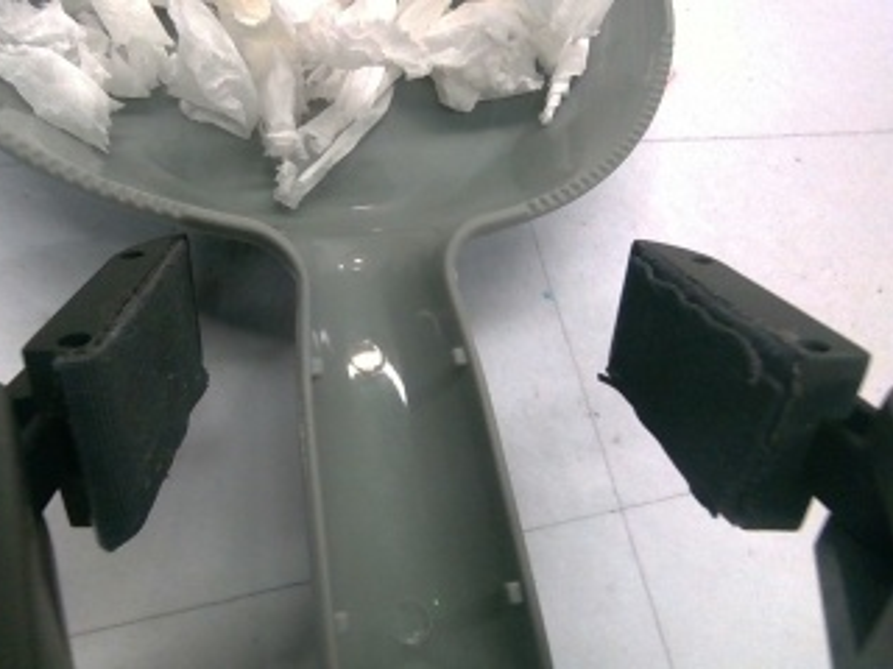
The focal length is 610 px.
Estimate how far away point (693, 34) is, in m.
0.185
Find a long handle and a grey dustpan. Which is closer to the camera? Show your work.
Long handle: at (422, 578), depth ≈ 8.2 cm
Grey dustpan: at (450, 174), depth ≈ 14.1 cm
Compare the depths: 8.2 < 14.1
Closer to the camera: long handle
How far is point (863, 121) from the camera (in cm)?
18.7
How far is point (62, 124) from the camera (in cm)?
11.1
